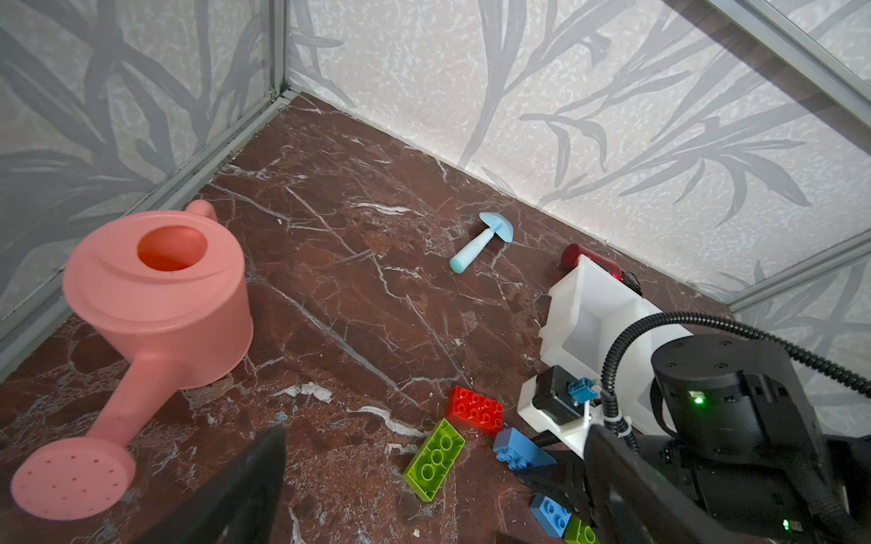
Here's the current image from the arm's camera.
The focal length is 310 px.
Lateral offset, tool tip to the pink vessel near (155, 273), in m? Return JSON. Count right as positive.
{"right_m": -0.185}

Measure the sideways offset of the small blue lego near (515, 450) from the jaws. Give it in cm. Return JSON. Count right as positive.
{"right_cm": 8.6}

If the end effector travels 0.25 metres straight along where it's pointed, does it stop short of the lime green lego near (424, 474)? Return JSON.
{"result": false}

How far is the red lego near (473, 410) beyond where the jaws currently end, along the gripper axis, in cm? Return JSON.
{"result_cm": 18.0}

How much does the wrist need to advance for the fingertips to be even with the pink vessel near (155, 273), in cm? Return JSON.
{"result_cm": 12.4}

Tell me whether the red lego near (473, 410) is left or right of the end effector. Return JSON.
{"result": "right"}

